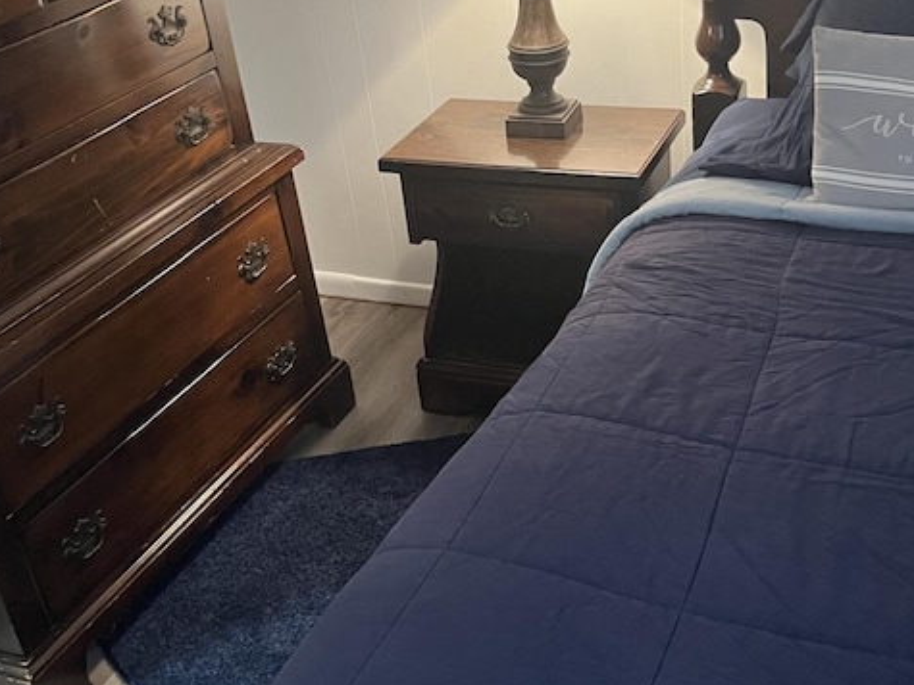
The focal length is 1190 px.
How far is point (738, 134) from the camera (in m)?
2.06
